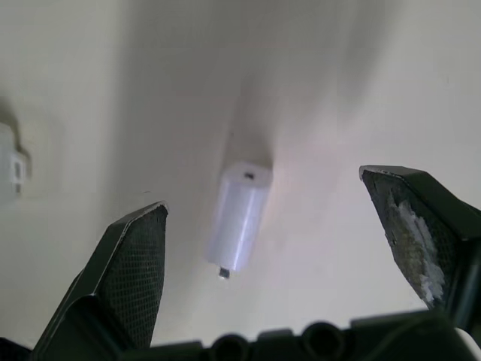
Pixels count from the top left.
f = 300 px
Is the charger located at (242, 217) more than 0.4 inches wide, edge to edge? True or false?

True.

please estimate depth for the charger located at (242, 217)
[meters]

0.148 meters.

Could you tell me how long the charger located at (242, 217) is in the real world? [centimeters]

6.3 centimeters.

